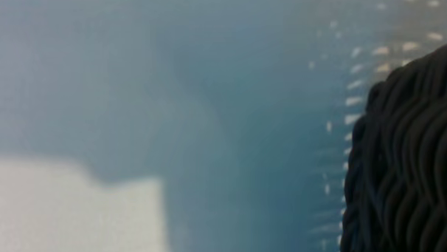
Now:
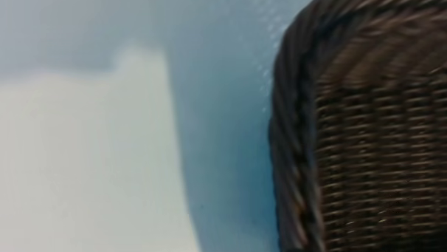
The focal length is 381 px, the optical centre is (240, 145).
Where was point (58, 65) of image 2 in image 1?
out of view
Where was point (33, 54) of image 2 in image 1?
out of view
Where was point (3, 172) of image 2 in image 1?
out of view
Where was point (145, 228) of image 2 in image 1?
out of view
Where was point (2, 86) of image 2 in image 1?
out of view
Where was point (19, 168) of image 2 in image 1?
out of view
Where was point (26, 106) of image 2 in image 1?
out of view
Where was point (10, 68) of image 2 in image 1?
out of view
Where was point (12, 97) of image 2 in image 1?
out of view
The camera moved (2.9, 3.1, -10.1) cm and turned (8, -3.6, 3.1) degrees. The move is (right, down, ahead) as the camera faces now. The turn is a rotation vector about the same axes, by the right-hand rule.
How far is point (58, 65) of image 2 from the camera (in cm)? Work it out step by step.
Match in image 1: out of view, so can't triangulate
Estimated depth ~ 16.8 cm
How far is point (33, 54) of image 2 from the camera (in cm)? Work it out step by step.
Match in image 1: out of view, so can't triangulate
Estimated depth ~ 16.5 cm
